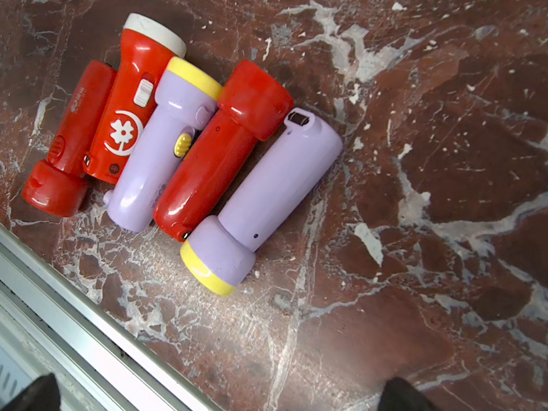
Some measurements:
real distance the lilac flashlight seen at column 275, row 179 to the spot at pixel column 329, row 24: 11.7 cm
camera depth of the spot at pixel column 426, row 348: 21.8 cm
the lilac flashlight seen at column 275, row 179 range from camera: 20.5 cm
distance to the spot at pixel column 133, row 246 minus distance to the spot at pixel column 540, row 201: 4.5 cm
